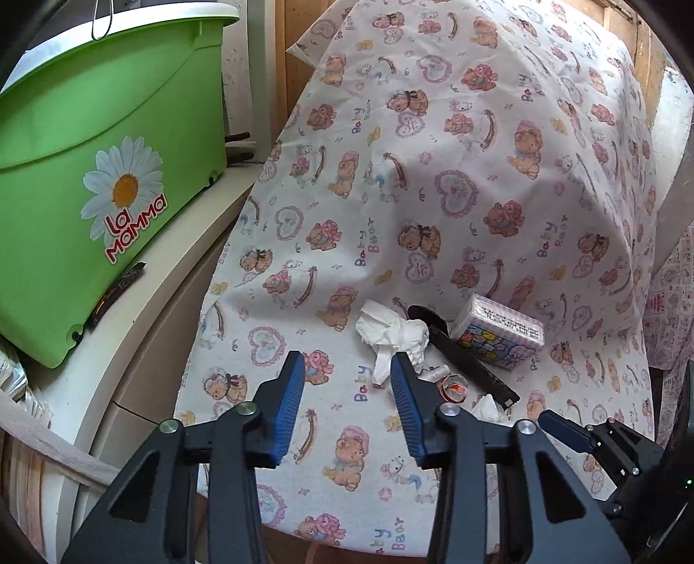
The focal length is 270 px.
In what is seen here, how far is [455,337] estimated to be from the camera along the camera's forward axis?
0.203 metres

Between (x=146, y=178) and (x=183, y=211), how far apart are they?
96 mm

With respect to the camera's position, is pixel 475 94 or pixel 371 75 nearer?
pixel 475 94

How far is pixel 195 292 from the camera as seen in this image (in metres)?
0.292

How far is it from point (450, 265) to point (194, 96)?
343mm

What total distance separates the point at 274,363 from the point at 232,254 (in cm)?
12.7

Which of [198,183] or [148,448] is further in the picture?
[198,183]

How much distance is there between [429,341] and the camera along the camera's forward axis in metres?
0.222

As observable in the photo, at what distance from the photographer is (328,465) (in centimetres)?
15.8

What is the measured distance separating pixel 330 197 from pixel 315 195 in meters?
0.018

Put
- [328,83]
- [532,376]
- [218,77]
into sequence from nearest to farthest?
[532,376] → [328,83] → [218,77]

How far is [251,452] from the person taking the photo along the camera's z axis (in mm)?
62

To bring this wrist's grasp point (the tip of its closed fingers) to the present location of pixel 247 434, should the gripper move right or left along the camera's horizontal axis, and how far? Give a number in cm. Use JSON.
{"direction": "left", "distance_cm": 2.9}

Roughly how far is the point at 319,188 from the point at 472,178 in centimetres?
13.9

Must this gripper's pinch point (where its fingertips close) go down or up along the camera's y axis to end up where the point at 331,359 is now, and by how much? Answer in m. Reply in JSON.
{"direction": "down", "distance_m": 0.022}

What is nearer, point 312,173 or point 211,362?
point 211,362

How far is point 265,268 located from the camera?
0.795 ft

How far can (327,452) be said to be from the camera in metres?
0.164

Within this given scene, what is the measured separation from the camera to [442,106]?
17.4cm

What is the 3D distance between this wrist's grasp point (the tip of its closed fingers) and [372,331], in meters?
0.084

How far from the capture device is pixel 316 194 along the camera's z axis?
0.795 ft

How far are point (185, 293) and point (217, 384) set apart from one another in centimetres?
14.2

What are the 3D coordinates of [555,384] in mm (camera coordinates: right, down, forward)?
(207, 93, 190)

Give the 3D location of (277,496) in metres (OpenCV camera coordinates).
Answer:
(-0.047, 0.144, 0.139)

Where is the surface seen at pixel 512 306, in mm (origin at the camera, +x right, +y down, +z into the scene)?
(153, 16, 209)

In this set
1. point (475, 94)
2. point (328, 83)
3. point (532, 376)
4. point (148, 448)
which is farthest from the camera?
point (328, 83)

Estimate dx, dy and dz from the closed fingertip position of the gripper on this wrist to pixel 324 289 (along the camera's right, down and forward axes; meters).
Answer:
(-0.017, -0.035, 0.086)
